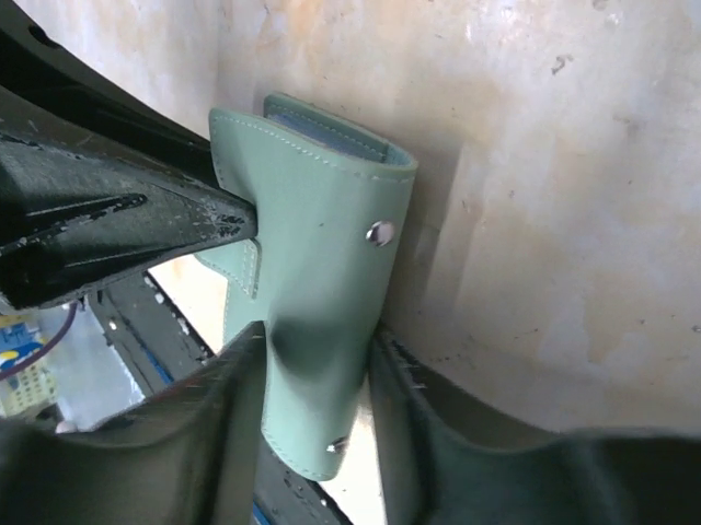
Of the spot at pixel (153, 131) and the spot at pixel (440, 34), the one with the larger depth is the spot at pixel (153, 131).
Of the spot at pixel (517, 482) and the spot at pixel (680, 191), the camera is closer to the spot at pixel (517, 482).
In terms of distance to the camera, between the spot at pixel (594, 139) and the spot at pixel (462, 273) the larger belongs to the spot at pixel (462, 273).
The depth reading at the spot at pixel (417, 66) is 11.5 cm.
